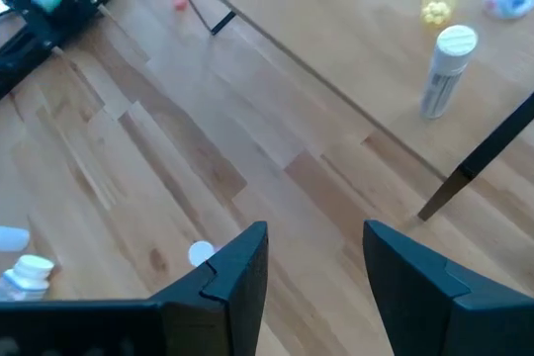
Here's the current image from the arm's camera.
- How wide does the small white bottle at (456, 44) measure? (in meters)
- 0.017 meters
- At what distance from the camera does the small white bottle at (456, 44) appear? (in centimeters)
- 16.1 centimeters
